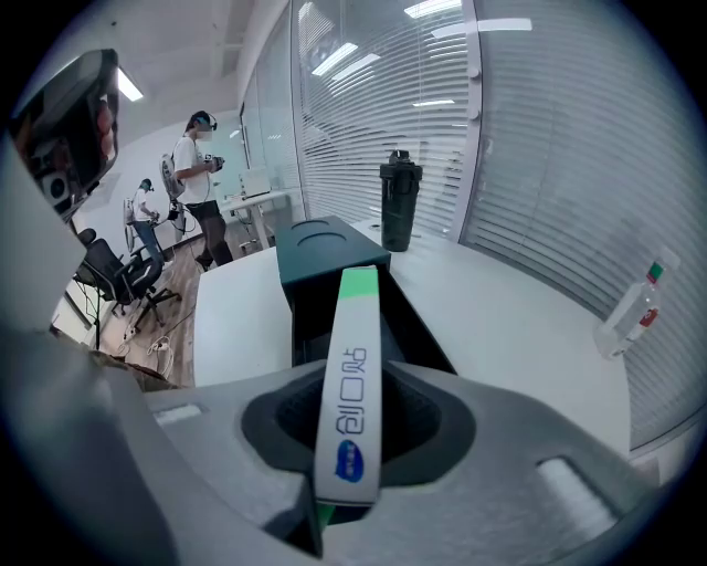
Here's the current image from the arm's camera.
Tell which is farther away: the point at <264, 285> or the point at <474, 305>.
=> The point at <264, 285>
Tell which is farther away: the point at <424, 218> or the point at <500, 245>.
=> The point at <424, 218>
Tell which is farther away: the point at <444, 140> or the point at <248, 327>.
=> The point at <444, 140>
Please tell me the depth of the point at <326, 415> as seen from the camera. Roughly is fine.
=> 65 millimeters
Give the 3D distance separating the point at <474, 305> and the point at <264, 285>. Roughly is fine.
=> 371 millimeters
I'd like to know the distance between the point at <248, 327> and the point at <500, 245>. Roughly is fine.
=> 562 millimeters
